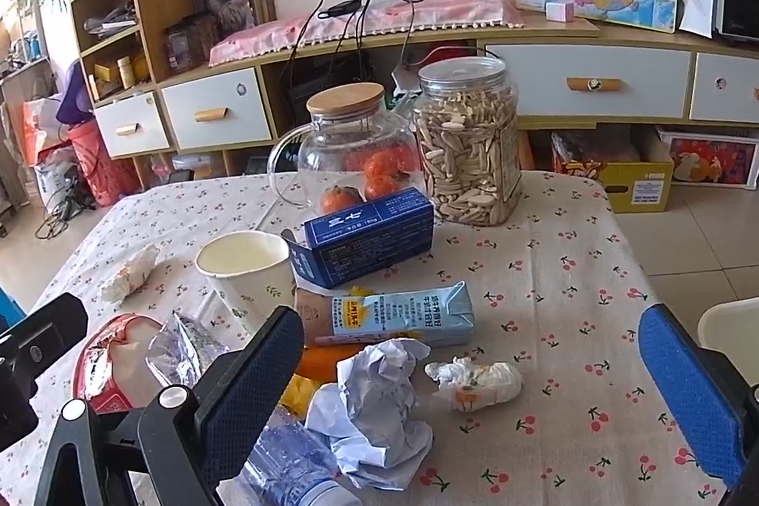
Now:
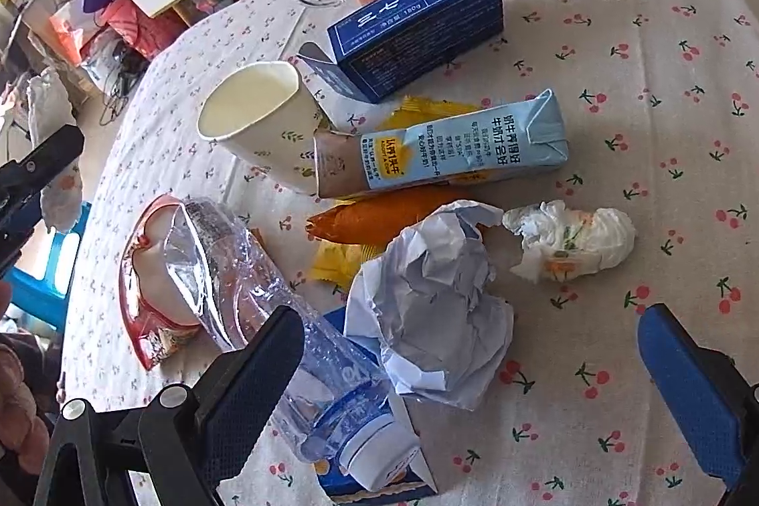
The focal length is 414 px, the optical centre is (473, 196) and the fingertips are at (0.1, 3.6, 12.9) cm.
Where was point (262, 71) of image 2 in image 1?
[255, 237]
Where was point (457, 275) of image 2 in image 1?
[396, 387]
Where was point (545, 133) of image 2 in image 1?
[459, 308]
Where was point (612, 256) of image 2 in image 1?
[504, 391]
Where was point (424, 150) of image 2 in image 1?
[377, 312]
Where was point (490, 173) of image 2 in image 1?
[419, 334]
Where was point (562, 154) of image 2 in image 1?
[470, 323]
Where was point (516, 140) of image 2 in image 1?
[439, 311]
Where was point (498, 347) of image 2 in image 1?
[422, 446]
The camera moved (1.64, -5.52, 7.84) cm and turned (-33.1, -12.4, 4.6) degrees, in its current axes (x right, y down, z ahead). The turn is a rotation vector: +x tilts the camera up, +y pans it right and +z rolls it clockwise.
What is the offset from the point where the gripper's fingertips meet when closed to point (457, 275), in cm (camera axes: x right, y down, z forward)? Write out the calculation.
Same point in image 1: (396, 387)
Lens distortion: too large to triangulate
Estimated depth ≈ 14.1 cm
Right of the camera = (x − centre x) × depth / focal length = (457 − 473) × 14.1 / 414 = -0.5 cm
Down from the camera = (y − centre y) × depth / focal length = (275 − 196) × 14.1 / 414 = 2.7 cm
Offset = (right, down, depth) − fingertips = (-0.5, 2.7, 14.1) − (0.1, 3.6, 12.9) = (-0.6, -0.9, 1.2) cm
If I closed now, would that point be between the fingertips? maybe
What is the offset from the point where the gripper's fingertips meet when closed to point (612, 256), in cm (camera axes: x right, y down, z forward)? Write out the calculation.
Same point in image 1: (504, 391)
Lens distortion: too large to triangulate
Estimated depth ≈ 17.4 cm
Right of the camera ≈ 6.1 cm
Down from the camera ≈ 2.6 cm
Offset = (right, down, depth) − fingertips = (6.1, 2.6, 17.4) − (0.1, 3.6, 12.9) = (6.0, -1.0, 4.5) cm
If I closed now, would that point be between the fingertips? no
